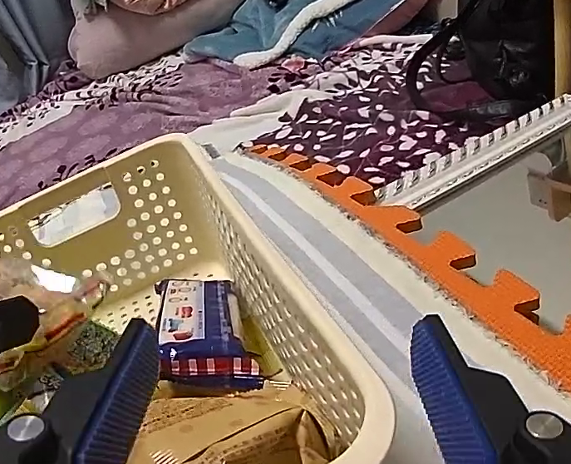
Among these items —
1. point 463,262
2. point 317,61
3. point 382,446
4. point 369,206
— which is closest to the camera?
point 382,446

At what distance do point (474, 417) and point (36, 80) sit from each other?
1621mm

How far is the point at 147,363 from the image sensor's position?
0.11 metres

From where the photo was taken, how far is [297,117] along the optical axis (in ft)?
2.66

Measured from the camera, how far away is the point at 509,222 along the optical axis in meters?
0.36

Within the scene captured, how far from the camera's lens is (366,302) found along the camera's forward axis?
313 mm

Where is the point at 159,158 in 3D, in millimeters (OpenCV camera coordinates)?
(-88, -51, 348)

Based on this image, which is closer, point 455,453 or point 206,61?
point 455,453

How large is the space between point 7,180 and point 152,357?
1000 millimetres

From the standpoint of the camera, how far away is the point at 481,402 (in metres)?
0.09

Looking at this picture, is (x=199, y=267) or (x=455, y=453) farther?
(x=199, y=267)

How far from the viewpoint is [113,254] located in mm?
360

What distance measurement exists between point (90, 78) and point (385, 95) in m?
0.92

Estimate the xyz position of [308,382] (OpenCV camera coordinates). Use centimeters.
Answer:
(1.0, 6.3, 20.8)

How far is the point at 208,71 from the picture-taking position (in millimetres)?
1146

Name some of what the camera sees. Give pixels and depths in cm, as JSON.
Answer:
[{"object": "orange foam mat", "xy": [495, 303], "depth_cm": 28.4}, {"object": "cream perforated basket", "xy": [259, 265], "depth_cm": 21.9}]

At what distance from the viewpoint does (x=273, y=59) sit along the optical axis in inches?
41.96

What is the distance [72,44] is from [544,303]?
1.47 m
